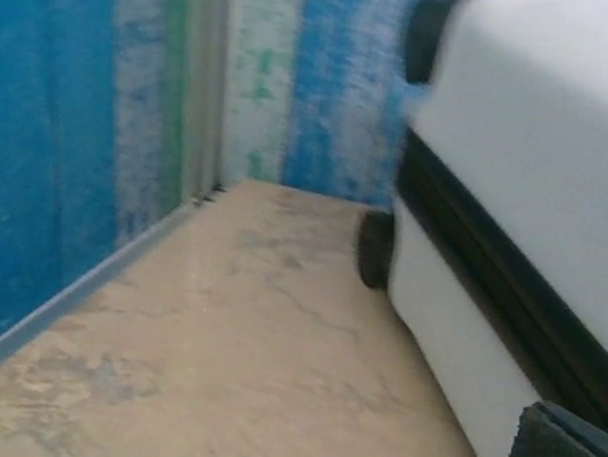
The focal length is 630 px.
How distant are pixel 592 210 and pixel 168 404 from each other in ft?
0.774

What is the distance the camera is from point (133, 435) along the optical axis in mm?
325

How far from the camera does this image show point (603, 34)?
25.4 centimetres

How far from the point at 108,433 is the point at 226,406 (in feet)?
0.221

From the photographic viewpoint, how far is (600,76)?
0.239 metres

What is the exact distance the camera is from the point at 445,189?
0.337 m

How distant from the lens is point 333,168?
0.660 metres

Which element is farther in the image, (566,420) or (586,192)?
(586,192)

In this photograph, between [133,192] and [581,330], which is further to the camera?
[133,192]

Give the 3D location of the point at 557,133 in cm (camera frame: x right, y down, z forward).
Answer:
(9.6, -3.7, 25.4)

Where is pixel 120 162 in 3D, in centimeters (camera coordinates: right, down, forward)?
(-16.5, -5.9, 55.0)

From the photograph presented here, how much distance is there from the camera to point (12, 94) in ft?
1.317

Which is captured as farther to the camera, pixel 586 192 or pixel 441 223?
pixel 441 223

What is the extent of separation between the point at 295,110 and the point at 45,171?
280mm

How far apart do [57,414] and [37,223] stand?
0.595ft

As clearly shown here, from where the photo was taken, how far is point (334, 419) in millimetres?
357

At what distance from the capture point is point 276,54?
635 millimetres

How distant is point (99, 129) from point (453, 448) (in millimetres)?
356

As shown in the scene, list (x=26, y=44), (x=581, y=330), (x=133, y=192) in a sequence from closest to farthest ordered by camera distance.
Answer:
1. (x=581, y=330)
2. (x=26, y=44)
3. (x=133, y=192)

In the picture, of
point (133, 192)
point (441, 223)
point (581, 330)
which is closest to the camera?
point (581, 330)

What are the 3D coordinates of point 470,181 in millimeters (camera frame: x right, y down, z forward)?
(79, -23, 317)

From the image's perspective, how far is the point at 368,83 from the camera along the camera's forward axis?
620mm

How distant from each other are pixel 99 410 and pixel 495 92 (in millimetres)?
260
